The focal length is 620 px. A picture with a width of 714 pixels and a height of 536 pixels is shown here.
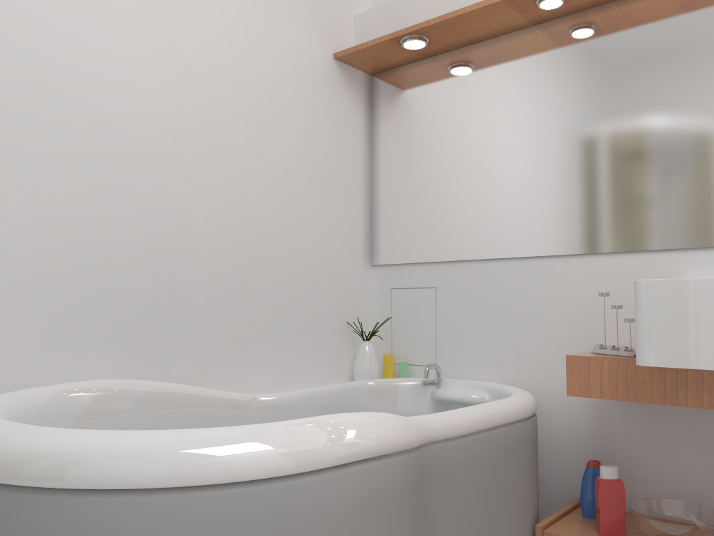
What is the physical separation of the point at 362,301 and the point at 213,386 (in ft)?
2.81

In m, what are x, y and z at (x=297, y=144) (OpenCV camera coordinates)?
(-0.24, -0.50, 2.49)

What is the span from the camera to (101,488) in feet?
3.06

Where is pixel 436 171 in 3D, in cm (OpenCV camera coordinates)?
(34, -41, 262)

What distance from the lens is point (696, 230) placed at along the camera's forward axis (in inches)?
77.8

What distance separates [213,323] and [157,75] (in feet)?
2.76

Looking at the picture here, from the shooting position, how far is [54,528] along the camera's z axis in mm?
930

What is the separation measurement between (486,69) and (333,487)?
6.35ft

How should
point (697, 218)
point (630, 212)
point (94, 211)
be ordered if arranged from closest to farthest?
point (94, 211), point (697, 218), point (630, 212)

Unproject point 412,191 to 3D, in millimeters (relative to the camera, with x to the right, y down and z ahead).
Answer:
(242, -333, 2698)

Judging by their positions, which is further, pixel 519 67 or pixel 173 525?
pixel 519 67

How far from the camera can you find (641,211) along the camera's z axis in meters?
2.09

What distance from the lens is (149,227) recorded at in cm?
197

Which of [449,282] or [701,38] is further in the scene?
[449,282]

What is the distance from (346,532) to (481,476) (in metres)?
0.75

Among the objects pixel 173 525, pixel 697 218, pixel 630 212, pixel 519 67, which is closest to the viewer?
pixel 173 525

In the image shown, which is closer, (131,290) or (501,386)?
(131,290)

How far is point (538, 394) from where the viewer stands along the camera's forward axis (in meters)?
2.30

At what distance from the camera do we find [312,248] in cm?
253

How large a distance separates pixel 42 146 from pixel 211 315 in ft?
2.46

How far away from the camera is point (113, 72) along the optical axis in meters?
1.89

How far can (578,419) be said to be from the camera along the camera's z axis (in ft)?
7.21

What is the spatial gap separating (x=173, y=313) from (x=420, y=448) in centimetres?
96
